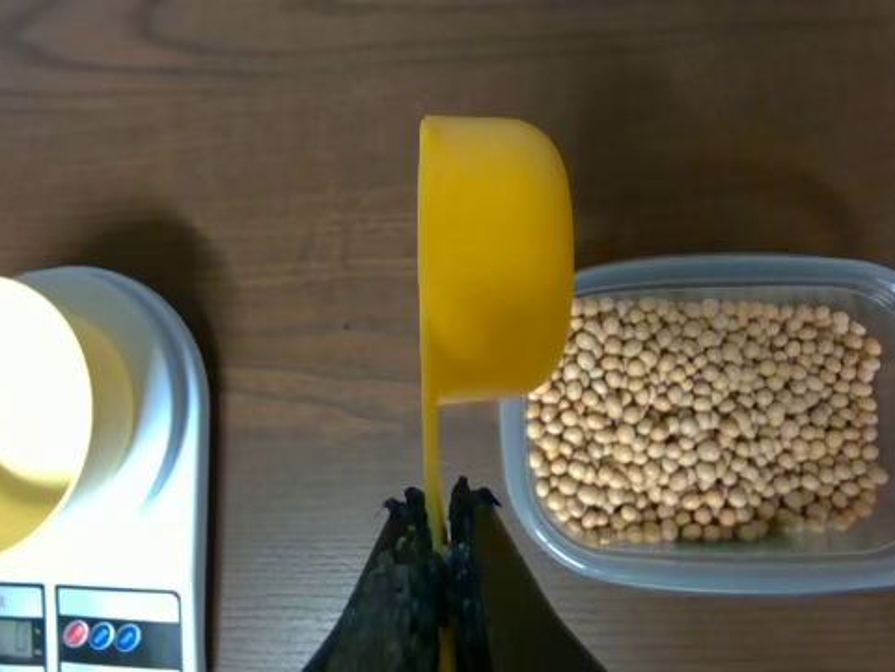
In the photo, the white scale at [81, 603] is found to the left of the gripper.
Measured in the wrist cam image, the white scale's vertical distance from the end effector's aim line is 17.4 centimeters down.
